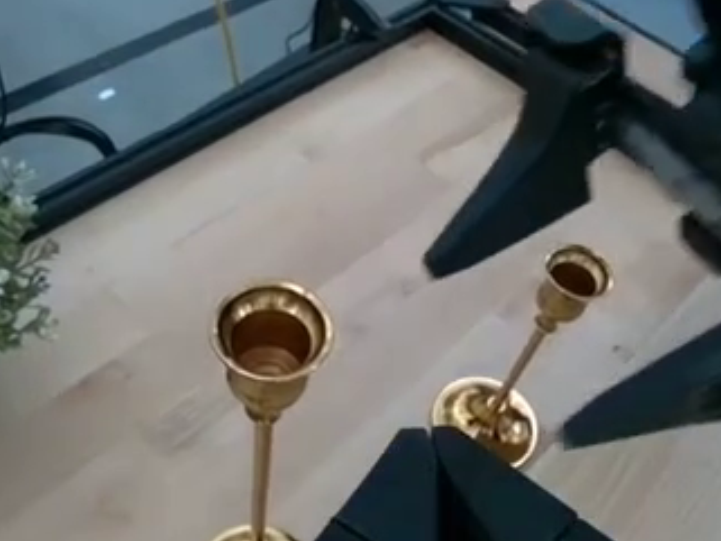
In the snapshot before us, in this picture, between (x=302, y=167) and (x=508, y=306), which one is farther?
(x=302, y=167)

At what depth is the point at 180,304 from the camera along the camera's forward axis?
0.488 m

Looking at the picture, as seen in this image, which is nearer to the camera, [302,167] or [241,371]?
[241,371]

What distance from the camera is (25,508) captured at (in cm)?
38.6

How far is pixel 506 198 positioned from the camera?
24.4cm

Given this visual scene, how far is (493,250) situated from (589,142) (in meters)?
0.049

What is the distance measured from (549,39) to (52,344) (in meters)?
0.353

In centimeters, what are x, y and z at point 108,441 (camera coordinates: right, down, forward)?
(-14.8, 10.0, 41.8)

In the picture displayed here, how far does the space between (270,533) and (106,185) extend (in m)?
0.284

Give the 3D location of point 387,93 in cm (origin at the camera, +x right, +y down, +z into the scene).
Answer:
(2.4, -15.8, 66.6)

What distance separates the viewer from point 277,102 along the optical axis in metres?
0.629

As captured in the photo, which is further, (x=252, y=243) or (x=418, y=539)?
(x=252, y=243)

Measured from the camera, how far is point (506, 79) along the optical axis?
70.5 centimetres

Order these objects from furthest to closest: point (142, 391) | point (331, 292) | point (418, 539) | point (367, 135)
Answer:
point (367, 135) → point (331, 292) → point (142, 391) → point (418, 539)

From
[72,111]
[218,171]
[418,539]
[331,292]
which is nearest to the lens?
[418,539]

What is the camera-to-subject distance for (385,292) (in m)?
0.519

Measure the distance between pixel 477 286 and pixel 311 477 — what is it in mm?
195

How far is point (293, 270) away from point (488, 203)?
0.963ft

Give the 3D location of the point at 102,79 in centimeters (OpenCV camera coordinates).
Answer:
(-71.9, -52.9, 205.3)

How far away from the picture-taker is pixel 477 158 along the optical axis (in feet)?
2.057

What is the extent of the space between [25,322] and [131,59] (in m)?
1.977

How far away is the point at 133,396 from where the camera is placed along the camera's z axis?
0.440 metres

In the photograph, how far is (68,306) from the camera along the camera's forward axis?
1.555 ft
